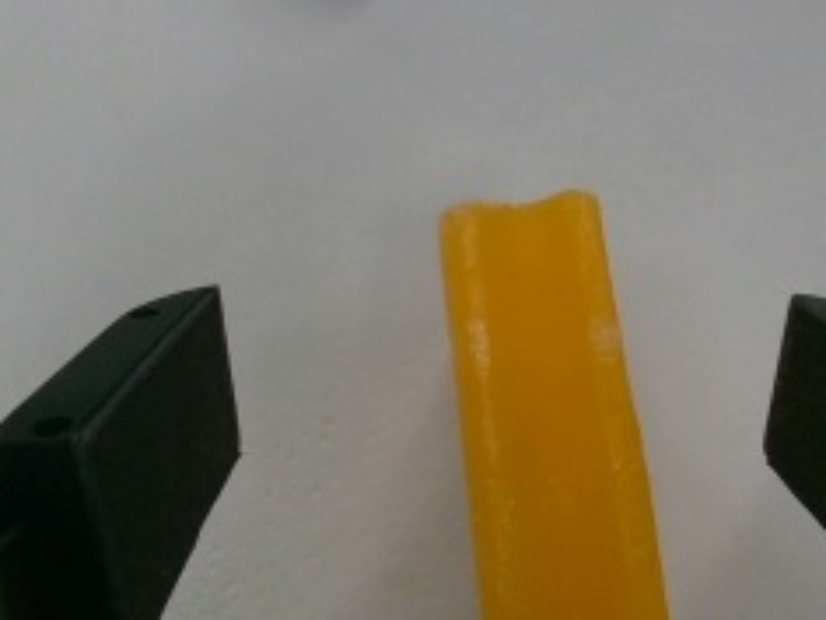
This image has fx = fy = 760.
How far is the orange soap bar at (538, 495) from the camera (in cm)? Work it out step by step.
True size ≈ 3.0 cm
Endpoints: (470, 504), (647, 481)
Size in the image = √((647 − 470)² + (504 − 481)²) = 178 px
Distance from the camera = focal length × true size ÷ size in the image = 760 × 3.0 ÷ 178 = 12.8 cm
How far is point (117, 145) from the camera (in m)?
0.220
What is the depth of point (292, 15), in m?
0.231
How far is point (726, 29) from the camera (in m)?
0.222
